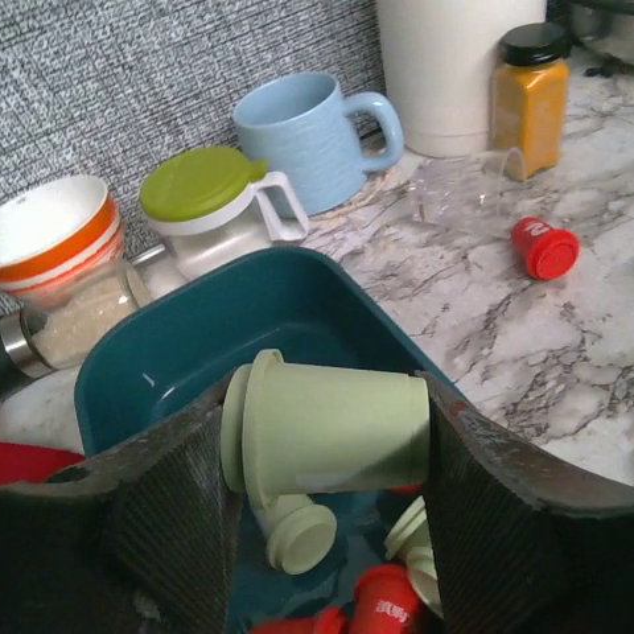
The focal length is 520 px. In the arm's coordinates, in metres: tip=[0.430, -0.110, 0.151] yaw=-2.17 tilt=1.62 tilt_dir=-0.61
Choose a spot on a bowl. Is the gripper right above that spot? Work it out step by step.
Bowl: at (25, 260)
Going straight down, the gripper lands at: (383, 549)
Error right in the image ≈ -0.226 m
Error up in the image ≈ 0.181 m
Image right, in the arm's axes = (cos(yaw), sin(yaw)) = (cos(-2.17), sin(-2.17)) = (-0.564, -0.826)
Image up, in the arm's axes = (-sin(yaw), cos(yaw)) = (0.826, -0.564)
Move = error right * image right + error up * image up = -0.226 * (-0.564, -0.826) + 0.181 * (0.826, -0.564) = (0.277, 0.085) m
Target = tip + move = (0.430, -0.110) + (0.277, 0.085) = (0.707, -0.025) m
Length of the move = sqrt(0.277^2 + 0.085^2) = 0.290 m
Lined up (within 0.02 m)? 0.290 >= 0.02, so no
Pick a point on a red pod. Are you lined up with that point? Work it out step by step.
Red pod: at (547, 247)
Going straight down, the gripper lands at: (383, 549)
Error right in the image ≈ 0.120 m
Error up in the image ≈ 0.169 m
Image right, in the arm's axes = (cos(yaw), sin(yaw)) = (cos(-2.17), sin(-2.17)) = (-0.564, -0.826)
Image up, in the arm's axes = (-sin(yaw), cos(yaw)) = (0.826, -0.564)
Move = error right * image right + error up * image up = 0.120 * (-0.564, -0.826) + 0.169 * (0.826, -0.564) = (0.072, -0.194) m
Target = tip + move = (0.430, -0.110) + (0.072, -0.194) = (0.502, -0.304) m
Length of the move = sqrt(0.072^2 + (-0.194)^2) = 0.207 m
Lined up (within 0.02 m)? 0.207 >= 0.02, so no
